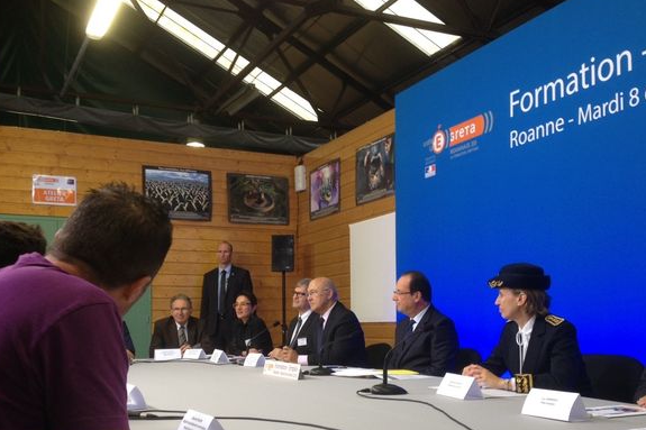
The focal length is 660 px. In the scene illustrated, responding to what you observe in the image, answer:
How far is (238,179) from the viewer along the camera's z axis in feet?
26.7

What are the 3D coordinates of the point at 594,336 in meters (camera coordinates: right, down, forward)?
(1.54, 0.69, 3.74)

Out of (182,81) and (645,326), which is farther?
(182,81)

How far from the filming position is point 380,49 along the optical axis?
25.6 ft

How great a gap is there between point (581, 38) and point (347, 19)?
392 centimetres

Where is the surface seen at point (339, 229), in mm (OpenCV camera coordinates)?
(188, 163, 7394)

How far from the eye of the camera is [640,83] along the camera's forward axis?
353 centimetres

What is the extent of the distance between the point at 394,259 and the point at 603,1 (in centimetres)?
306

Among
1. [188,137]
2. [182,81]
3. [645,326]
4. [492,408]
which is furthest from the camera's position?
[182,81]

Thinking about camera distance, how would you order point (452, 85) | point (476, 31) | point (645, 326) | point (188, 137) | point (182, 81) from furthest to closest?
1. point (182, 81)
2. point (188, 137)
3. point (476, 31)
4. point (452, 85)
5. point (645, 326)

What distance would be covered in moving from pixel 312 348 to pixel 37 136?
4196mm

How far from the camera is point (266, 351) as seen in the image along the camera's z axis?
18.6 ft

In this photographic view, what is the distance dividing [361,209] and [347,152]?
2.42ft

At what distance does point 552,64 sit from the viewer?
13.6 feet

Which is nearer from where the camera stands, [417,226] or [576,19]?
[576,19]

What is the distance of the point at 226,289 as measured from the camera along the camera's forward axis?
294 inches

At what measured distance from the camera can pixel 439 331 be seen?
142 inches

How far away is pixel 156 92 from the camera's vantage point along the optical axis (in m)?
9.56

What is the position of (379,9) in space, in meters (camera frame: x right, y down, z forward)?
(0.58, -2.12, 6.83)

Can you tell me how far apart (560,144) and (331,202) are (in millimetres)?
3769

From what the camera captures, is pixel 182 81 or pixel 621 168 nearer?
pixel 621 168

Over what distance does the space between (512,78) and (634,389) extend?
7.67ft

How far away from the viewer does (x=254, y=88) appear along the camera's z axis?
898 cm
